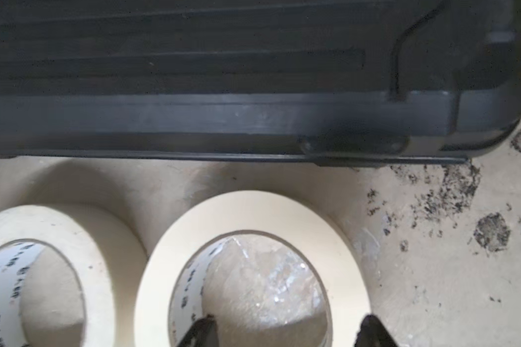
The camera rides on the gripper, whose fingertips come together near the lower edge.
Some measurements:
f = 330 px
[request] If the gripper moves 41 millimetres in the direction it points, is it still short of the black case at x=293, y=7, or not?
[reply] yes
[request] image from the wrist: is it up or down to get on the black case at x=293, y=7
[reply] up
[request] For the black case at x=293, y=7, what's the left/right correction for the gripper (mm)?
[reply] right 3 millimetres
